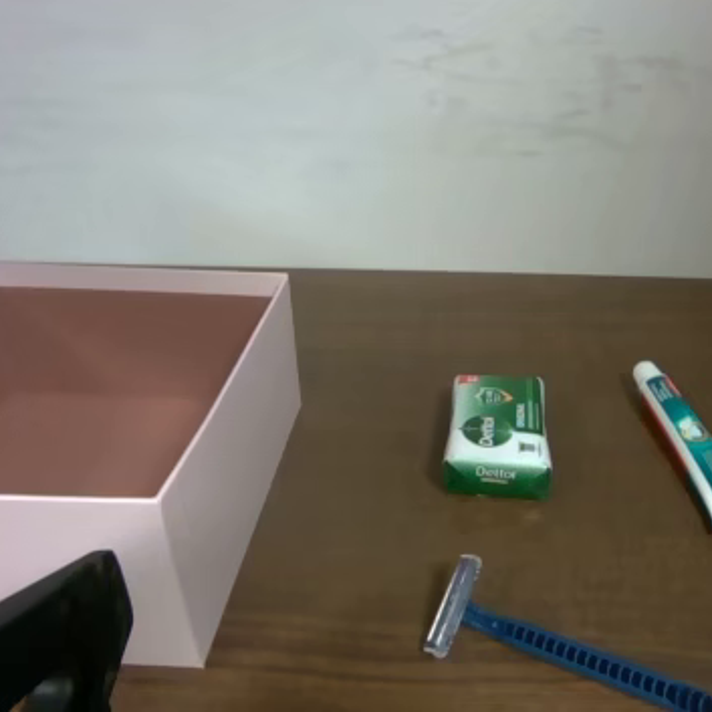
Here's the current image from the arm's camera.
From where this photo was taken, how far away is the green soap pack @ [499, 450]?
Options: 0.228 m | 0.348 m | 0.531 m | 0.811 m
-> 0.348 m
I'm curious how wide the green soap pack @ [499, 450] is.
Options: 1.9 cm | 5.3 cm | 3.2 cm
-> 5.3 cm
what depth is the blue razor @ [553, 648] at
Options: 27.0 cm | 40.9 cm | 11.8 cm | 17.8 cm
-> 27.0 cm
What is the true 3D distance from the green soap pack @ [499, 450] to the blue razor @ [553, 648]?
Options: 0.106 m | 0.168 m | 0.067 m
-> 0.106 m
